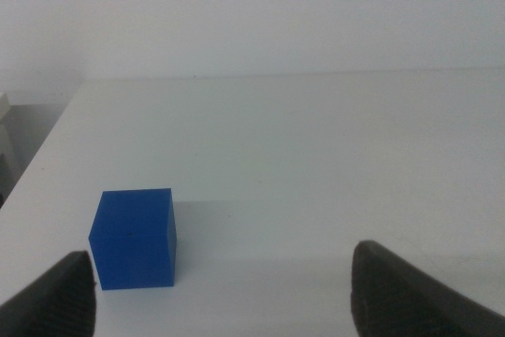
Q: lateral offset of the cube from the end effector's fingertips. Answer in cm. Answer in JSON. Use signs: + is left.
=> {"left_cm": 5.3}
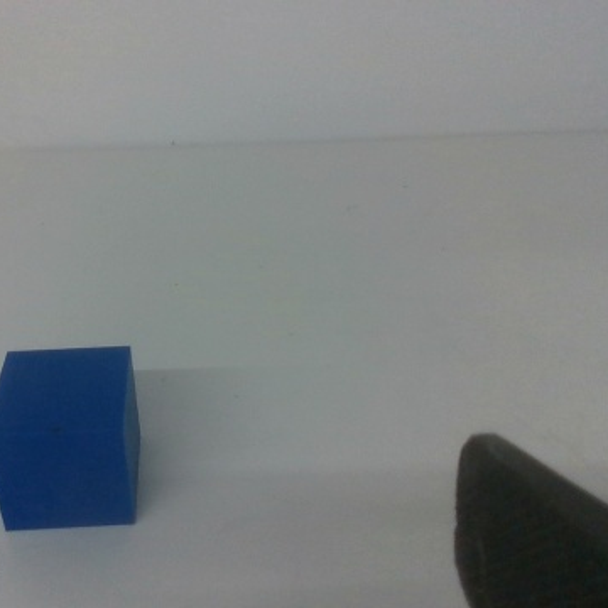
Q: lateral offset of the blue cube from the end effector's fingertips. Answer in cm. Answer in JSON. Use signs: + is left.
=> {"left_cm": 5.3}
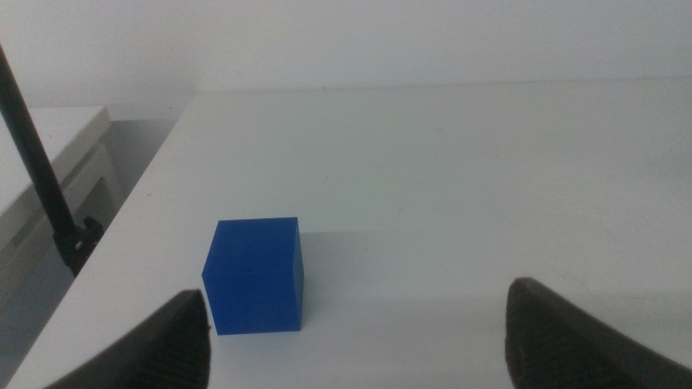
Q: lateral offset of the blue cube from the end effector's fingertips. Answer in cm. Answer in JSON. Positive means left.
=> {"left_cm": 5.3}
